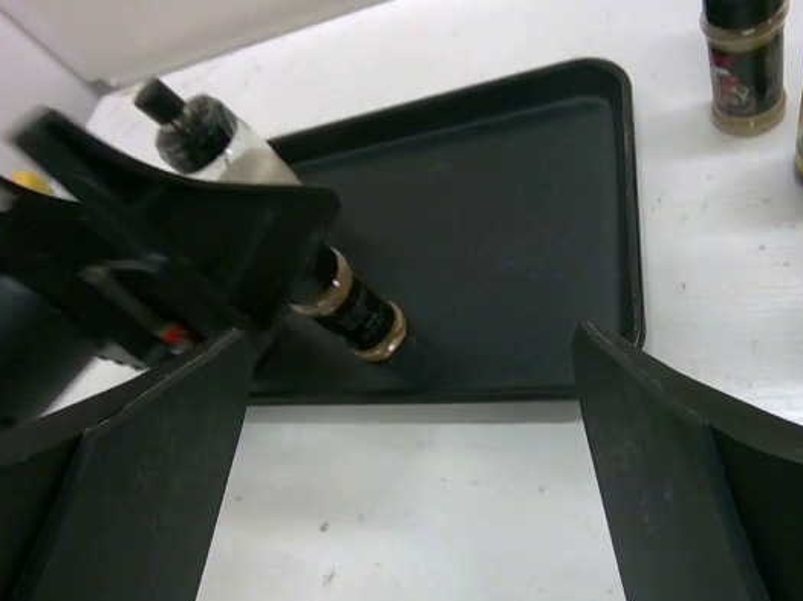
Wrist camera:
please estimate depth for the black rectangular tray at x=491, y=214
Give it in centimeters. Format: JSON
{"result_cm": 40.5}
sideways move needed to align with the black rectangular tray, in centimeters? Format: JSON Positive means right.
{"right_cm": 4.7}
